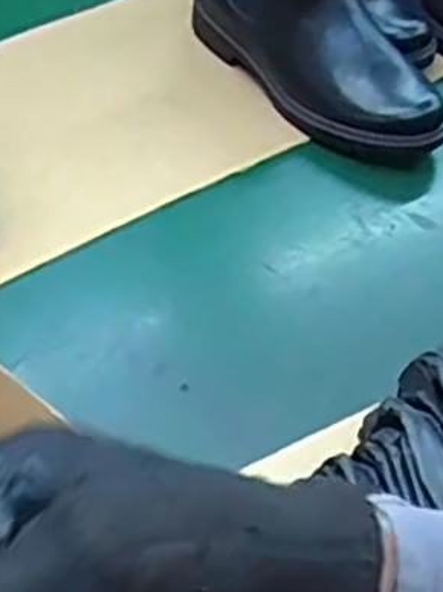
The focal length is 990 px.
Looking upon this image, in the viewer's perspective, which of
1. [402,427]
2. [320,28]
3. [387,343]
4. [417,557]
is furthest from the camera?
[320,28]

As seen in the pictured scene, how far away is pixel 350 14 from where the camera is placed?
0.81 m

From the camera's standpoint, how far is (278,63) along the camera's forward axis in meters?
0.83

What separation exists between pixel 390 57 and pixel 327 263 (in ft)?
0.63

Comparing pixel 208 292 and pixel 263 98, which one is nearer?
pixel 208 292

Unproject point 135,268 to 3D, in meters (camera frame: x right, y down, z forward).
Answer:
(-0.066, -0.021, 0.752)

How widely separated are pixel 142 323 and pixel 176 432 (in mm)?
87

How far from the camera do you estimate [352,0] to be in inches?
31.98

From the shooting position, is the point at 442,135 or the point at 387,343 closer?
the point at 387,343

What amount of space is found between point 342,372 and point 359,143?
0.696 feet

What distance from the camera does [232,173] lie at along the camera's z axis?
81.8cm

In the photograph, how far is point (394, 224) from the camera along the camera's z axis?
78.5cm

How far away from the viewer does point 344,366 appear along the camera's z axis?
711mm

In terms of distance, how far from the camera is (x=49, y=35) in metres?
0.87

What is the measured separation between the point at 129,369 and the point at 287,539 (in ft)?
1.45

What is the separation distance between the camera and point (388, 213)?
0.79 m

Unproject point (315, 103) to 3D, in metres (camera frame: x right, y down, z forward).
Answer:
(0.078, -0.160, 0.819)

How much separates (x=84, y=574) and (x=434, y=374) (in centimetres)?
35.9

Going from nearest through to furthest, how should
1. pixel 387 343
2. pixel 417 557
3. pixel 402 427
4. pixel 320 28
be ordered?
pixel 417 557, pixel 402 427, pixel 387 343, pixel 320 28

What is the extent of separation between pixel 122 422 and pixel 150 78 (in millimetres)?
333

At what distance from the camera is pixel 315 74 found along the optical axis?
81.9 cm

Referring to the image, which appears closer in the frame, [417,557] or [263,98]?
[417,557]

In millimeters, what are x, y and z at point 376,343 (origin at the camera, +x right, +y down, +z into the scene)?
(114, 35, 724)
